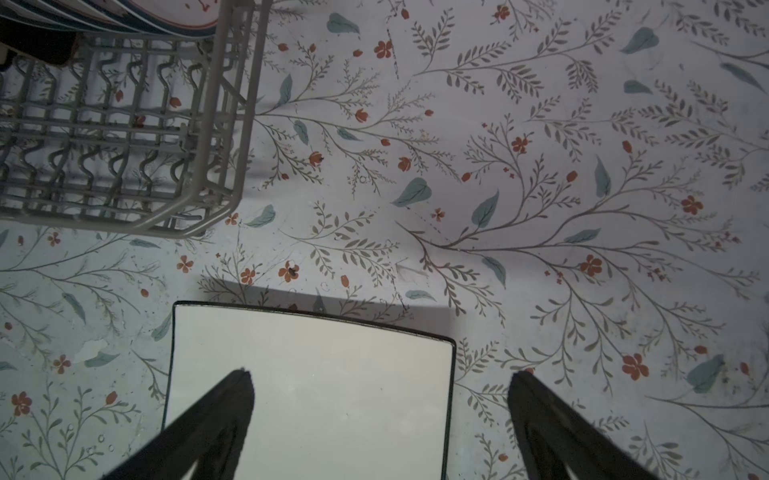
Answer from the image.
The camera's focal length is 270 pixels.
I want a half-size crop that excludes the part of the plate at <180, 17>. Which half do I discard, right or left?
Answer: left
In a left-to-right mirrored copy of this picture, which half holds the part of the dish rack at <124, 155>: left or right?
Answer: right
